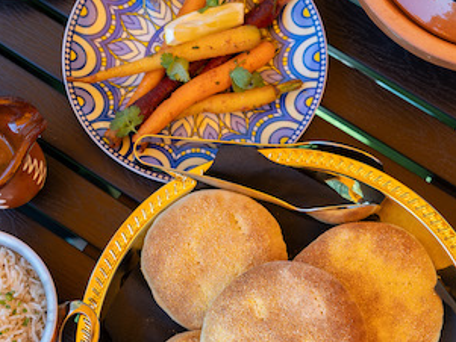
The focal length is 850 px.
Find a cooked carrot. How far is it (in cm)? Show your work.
Pixel: (185, 52)
Edge pixels: (74, 80), (261, 32)
Apparent size = sqrt((261 - 74)**2 + (80 - 32)**2) = 193 px
True size ~ 15.3 cm
Depth = focal length * true size / apparent size = 850 * 15.3 / 193 = 67.4 cm
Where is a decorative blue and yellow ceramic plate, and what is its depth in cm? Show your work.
Pixel: (138, 37)
Edge pixels: (65, 40), (326, 55)
Apparent size = sqrt((326 - 65)**2 + (55 - 40)**2) = 261 px
True size ~ 21.0 cm
Depth = focal length * true size / apparent size = 850 * 21.0 / 261 = 68.4 cm
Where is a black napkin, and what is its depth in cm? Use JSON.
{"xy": [155, 327], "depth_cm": 60.7}
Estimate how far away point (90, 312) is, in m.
0.60
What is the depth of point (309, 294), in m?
0.54
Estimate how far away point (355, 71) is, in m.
0.69
